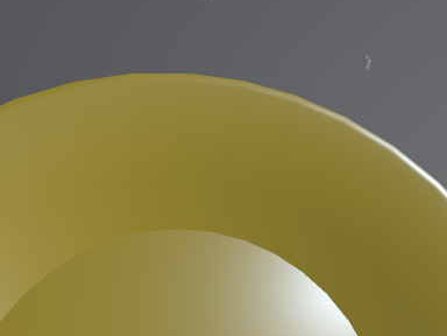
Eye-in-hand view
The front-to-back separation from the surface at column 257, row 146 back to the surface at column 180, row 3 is 4.6 centimetres.
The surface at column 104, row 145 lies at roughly 19.1 centimetres from the camera.
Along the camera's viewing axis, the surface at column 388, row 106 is 23.4 centimetres out.
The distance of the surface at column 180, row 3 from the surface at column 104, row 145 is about 7.8 centimetres.
